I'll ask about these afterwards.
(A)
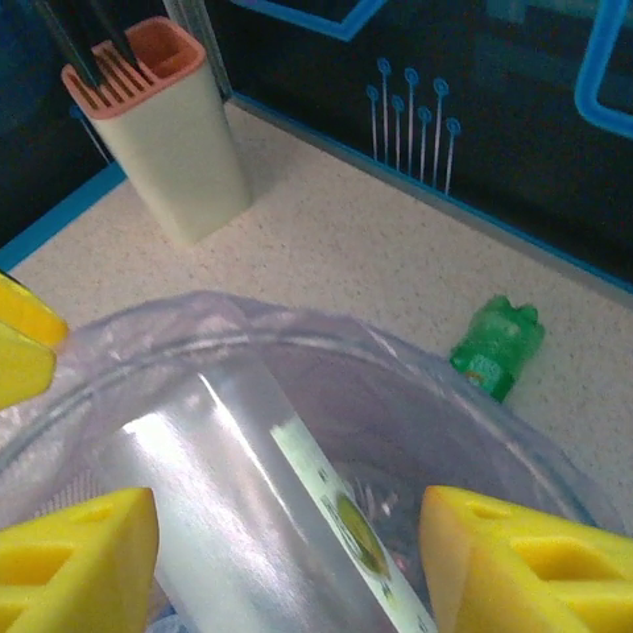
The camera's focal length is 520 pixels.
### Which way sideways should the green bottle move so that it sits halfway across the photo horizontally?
left

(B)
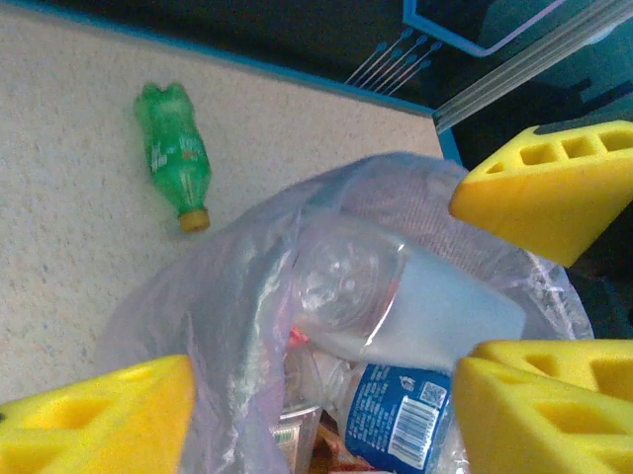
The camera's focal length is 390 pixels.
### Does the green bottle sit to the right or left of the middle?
left

